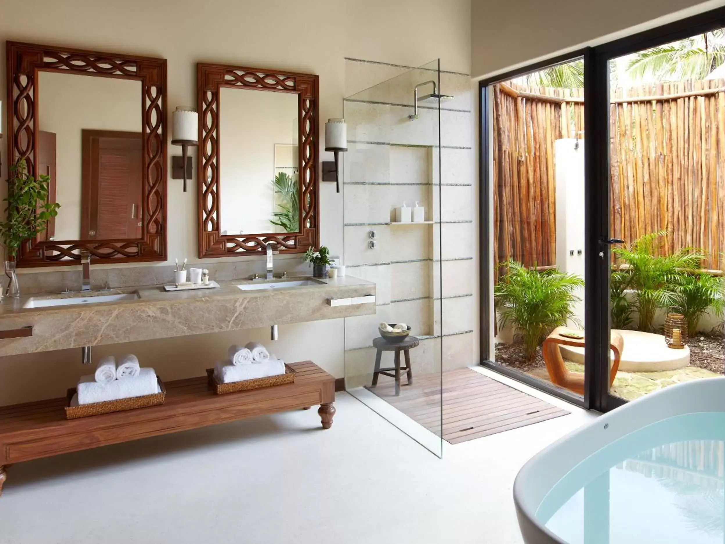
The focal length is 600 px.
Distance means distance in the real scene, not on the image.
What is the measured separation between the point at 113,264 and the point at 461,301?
257 cm

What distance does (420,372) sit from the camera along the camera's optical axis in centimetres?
355

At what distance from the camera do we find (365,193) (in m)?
3.86

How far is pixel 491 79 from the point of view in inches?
183

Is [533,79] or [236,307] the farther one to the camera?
[533,79]

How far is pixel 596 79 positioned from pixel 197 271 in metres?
2.72

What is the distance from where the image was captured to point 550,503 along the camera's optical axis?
2017mm

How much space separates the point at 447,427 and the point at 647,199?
179 centimetres

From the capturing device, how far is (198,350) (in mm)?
3824

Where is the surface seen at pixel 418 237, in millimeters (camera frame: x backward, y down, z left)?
(-3528, -206, -331)

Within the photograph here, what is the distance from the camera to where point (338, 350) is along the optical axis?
4273mm

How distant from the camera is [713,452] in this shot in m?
2.43

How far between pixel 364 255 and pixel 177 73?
1.61 metres

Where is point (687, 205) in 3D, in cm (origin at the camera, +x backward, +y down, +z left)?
(-328, -36, -178)

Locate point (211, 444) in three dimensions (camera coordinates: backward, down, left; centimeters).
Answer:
(-342, 99, 86)

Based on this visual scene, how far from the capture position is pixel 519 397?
13.6 feet

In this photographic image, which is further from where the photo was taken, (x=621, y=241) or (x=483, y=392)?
(x=483, y=392)

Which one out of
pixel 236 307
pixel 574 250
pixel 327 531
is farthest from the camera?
pixel 574 250

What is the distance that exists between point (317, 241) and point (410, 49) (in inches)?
63.9

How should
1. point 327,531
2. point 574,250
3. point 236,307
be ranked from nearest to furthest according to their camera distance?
point 327,531 < point 236,307 < point 574,250

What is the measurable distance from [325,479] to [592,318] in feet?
6.56

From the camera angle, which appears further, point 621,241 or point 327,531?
point 621,241

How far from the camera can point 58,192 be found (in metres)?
3.36
